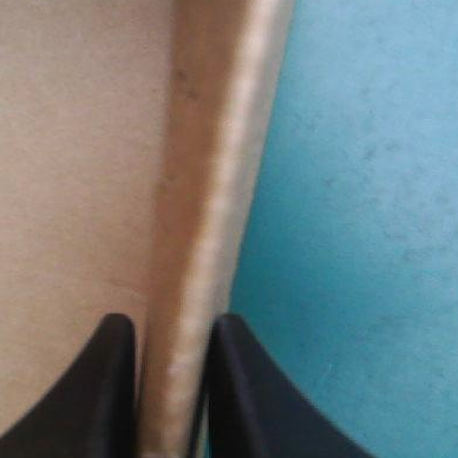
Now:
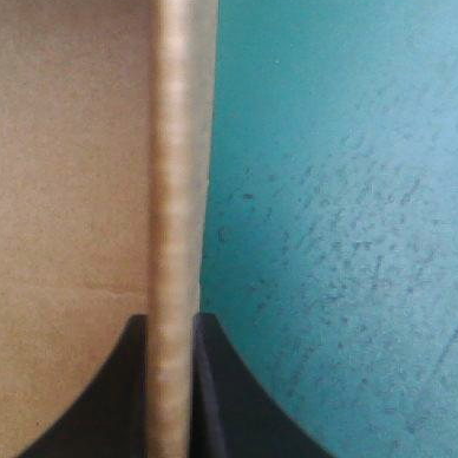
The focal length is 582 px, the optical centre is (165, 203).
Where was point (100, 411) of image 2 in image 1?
on the gripper
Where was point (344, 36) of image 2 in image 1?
out of view
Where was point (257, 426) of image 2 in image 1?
on the gripper
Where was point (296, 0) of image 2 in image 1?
out of view
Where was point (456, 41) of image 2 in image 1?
out of view
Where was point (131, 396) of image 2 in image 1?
on the gripper
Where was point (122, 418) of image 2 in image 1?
on the gripper
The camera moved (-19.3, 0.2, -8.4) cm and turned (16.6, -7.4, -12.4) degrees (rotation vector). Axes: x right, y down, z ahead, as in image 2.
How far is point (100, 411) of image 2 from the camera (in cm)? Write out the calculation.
Match in image 1: it moves with the camera, so can't triangulate
Depth ~ 8.2 cm
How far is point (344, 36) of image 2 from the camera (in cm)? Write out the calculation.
Match in image 1: out of view, so can't triangulate
Depth ~ 30.9 cm
